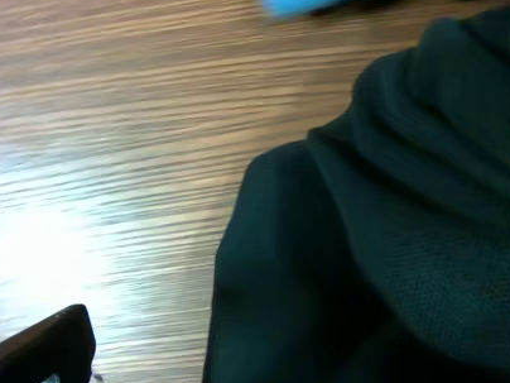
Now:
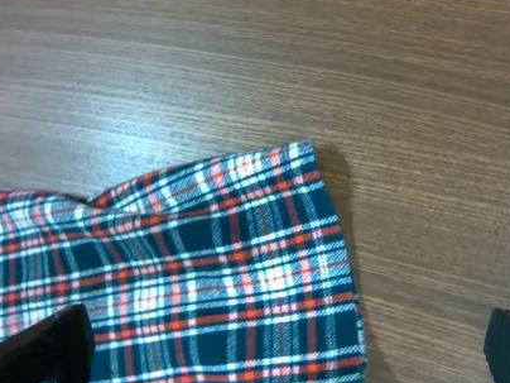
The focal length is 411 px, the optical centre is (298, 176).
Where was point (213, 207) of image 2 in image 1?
out of view
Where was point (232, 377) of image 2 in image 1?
out of view
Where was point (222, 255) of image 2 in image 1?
out of view
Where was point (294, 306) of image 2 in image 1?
out of view
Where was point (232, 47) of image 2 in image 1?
out of view
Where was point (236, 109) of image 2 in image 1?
out of view
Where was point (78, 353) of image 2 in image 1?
on the gripper
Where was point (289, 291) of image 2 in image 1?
out of view
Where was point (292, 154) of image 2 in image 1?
out of view
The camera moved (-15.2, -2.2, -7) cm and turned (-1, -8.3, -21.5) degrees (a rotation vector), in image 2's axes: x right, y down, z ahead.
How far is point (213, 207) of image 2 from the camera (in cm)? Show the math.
Same point in image 1: out of view, so can't triangulate
Depth ≈ 25.5 cm
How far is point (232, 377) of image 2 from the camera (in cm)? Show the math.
Same point in image 1: out of view, so can't triangulate
Depth ≈ 23.8 cm
